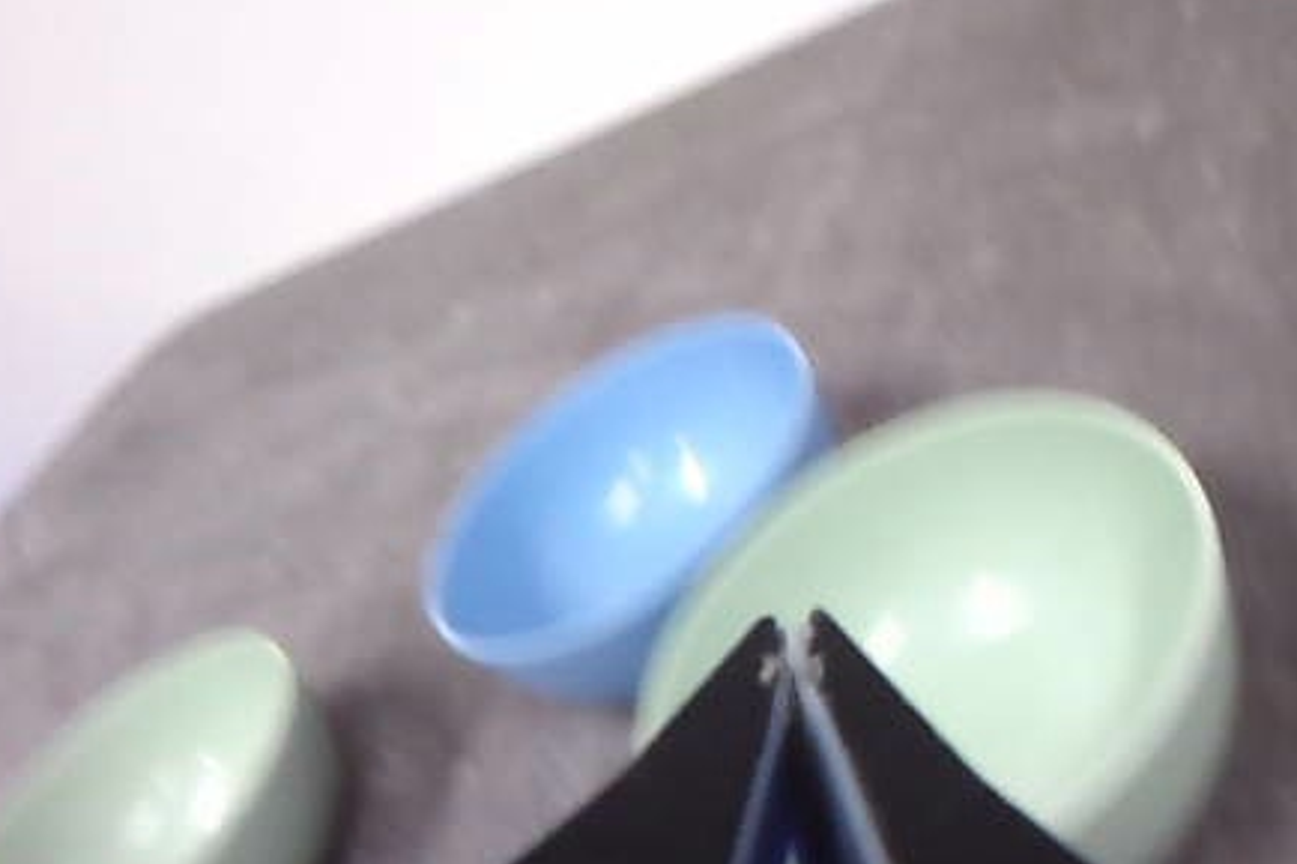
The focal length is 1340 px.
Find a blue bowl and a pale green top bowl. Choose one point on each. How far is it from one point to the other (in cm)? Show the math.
Blue bowl: pixel (587, 521), depth ~ 46.2 cm
Pale green top bowl: pixel (1014, 545), depth ~ 34.3 cm
Offset across the image ~ 12.7 cm
Depth offset = 46.2 - 34.3 = 11.9 cm
Straight-line distance = sqrt(offset across the image**2 + depth offset**2) = sqrt(12.7**2 + 11.9**2) = 17.4 cm
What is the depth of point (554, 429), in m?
0.460
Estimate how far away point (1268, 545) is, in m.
0.331
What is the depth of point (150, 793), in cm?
46.8
